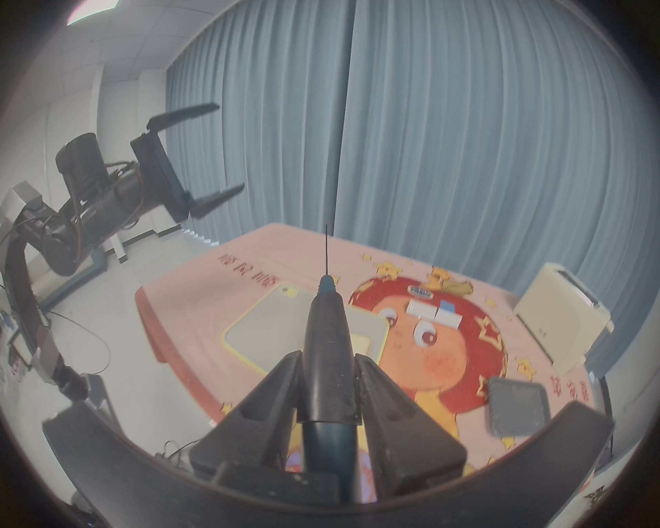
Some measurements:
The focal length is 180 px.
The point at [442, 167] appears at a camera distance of 0.75 m.
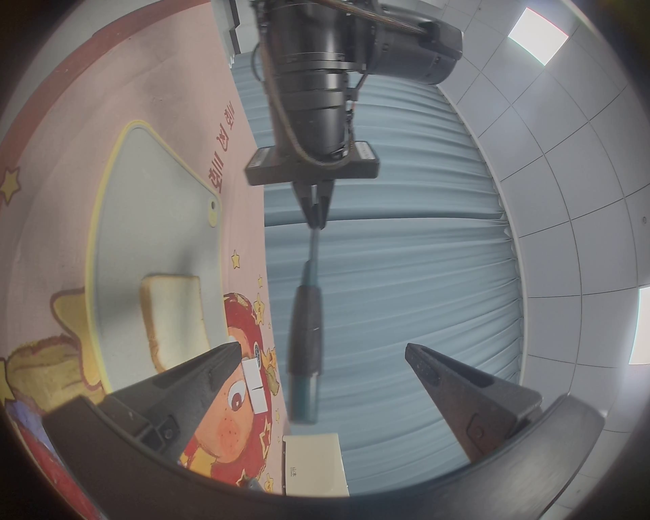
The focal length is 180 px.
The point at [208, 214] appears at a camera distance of 0.22 m.
